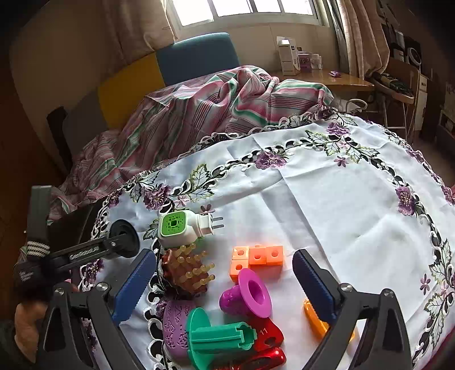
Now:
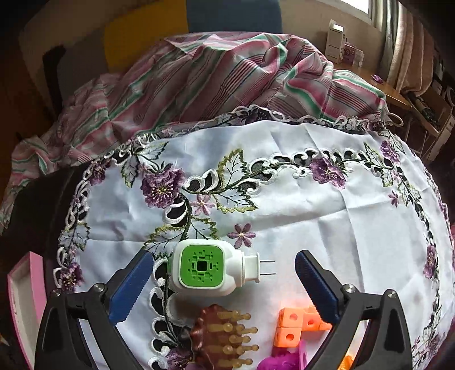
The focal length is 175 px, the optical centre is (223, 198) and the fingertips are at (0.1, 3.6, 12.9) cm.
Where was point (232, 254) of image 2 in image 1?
[191, 214]
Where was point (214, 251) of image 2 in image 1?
[180, 214]
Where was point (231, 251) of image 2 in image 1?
[191, 213]
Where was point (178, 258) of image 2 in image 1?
[161, 223]
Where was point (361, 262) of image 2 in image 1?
[305, 212]
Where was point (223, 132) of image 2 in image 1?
[194, 156]
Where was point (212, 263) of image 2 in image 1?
[179, 220]
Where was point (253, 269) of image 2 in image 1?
[205, 222]
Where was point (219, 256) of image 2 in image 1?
[183, 216]
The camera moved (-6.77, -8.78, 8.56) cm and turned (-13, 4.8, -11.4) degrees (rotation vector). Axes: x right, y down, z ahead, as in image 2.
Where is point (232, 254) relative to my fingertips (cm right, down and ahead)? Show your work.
Match in image 1: (191, 214)
Lens distortion: small
Corrected for the turn = (191, 214) rotated by (13, -4.8, 11.4) degrees = (177, 166)
Parallax in y = 166 - 254 = -88 px
Pixels from centre = 166 - 198 = -32 px
Depth = (focal length * move down - pixels from centre * move ahead) / parallax = (175 * (-8.78) - (-32) * 8.56) / (-88) = (-1536.5 - (-273.92)) / (-88) = -1262.58 / (-88) = 14.3 cm
Right of the camera = (x - centre x) * depth / focal length = (232 - 223) * 14.3 / 175 = 0.7 cm
Down from the camera = (y - centre y) * depth / focal length = (254 - 198) * 14.3 / 175 = 4.6 cm
Offset = (right, down, depth) - fingertips = (0.7, 4.6, 14.3) - (0.1, 3.6, 12.9) = (0.6, 1.0, 1.4) cm
Between the fingers? maybe
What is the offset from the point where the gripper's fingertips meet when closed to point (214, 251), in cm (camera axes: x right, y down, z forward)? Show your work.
Match in image 1: (180, 214)
Lens distortion: small
Corrected for the turn = (180, 214) rotated by (13, -4.8, 11.4) degrees = (165, 164)
Parallax in y = 164 - 251 = -87 px
Pixels from centre = 164 - 198 = -34 px
Depth = (focal length * move down - pixels from centre * move ahead) / parallax = (175 * (-8.78) - (-34) * 8.56) / (-87) = (-1536.5 - (-291.04)) / (-87) = -1245.46 / (-87) = 14.3 cm
Right of the camera = (x - centre x) * depth / focal length = (214 - 223) * 14.3 / 175 = -0.7 cm
Down from the camera = (y - centre y) * depth / focal length = (251 - 198) * 14.3 / 175 = 4.3 cm
Offset = (right, down, depth) - fingertips = (-0.7, 4.3, 14.3) - (0.1, 3.6, 12.9) = (-0.8, 0.7, 1.4) cm
Between the fingers? maybe
